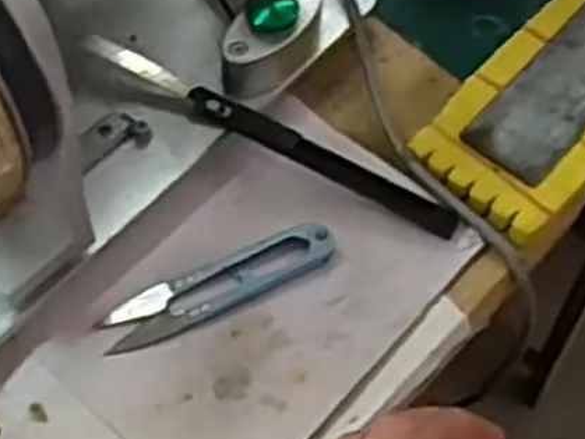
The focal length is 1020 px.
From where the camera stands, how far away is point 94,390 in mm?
398

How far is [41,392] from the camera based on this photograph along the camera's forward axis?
39.7 centimetres

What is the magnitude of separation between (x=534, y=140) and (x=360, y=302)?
108 millimetres

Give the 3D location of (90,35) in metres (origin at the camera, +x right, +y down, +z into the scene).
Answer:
(-0.093, -0.084, 0.466)

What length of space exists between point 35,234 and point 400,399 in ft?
0.511

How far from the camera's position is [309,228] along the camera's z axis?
1.419ft

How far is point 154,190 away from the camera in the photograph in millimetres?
432

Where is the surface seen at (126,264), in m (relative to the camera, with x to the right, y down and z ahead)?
(-0.070, 0.019, 0.427)

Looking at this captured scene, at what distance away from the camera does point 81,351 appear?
405 mm

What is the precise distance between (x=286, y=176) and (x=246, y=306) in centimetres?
6.4

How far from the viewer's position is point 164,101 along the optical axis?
0.445 m

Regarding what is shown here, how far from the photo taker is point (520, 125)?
0.454m

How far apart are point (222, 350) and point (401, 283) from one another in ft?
0.259

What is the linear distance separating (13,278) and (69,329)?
0.040 meters

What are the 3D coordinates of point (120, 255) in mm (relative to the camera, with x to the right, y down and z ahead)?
(-72, 15, 429)

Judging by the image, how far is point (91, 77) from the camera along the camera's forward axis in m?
0.447

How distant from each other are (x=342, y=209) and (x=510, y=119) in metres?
0.086

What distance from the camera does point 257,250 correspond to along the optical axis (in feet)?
1.404
